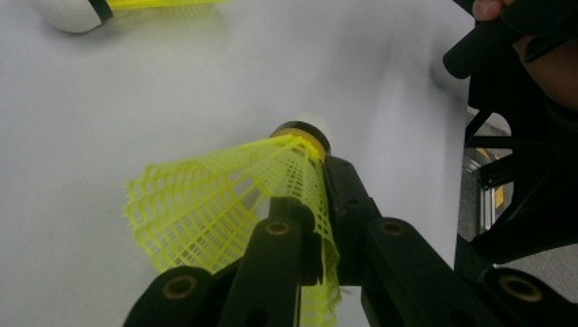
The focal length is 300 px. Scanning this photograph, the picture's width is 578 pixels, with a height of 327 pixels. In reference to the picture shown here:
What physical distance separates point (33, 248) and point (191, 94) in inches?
3.42

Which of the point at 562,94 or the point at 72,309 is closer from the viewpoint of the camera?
the point at 72,309

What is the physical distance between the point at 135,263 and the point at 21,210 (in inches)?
1.65

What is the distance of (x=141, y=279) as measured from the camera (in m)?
0.11

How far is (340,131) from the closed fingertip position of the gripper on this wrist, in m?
0.07

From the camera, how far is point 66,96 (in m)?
0.12

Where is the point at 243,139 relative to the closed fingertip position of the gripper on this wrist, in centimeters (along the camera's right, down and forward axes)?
(-3.2, -1.9, 3.3)

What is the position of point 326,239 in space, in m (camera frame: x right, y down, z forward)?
(0.010, 0.020, 0.080)

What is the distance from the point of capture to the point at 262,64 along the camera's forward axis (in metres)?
0.17

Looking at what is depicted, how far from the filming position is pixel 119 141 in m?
0.12

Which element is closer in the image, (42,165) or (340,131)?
(42,165)

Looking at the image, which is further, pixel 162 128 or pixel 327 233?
pixel 162 128

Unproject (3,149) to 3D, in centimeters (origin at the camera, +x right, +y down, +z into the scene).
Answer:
(-10.3, -0.5, 10.6)

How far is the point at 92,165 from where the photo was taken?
4.54 inches

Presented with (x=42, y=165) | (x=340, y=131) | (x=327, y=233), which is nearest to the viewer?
(x=327, y=233)

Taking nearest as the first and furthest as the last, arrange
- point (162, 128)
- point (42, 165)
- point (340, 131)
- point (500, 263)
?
1. point (42, 165)
2. point (162, 128)
3. point (340, 131)
4. point (500, 263)

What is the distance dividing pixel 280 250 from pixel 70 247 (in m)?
0.09

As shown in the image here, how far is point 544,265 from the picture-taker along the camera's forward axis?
1226 millimetres

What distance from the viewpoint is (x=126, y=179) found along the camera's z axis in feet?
0.39

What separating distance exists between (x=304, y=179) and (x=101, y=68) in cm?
10.9

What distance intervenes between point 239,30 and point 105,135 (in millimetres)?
98

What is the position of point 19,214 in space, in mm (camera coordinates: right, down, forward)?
(-92, 17, 100)

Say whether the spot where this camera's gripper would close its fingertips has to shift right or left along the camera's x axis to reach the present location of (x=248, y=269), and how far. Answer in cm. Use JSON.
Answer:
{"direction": "left", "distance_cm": 1.8}

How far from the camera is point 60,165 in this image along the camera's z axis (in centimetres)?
11.1

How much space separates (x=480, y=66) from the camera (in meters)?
0.20

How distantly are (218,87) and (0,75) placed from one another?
0.09m

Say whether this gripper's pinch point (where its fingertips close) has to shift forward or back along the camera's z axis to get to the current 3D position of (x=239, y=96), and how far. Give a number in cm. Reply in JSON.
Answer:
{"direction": "forward", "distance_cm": 4.3}
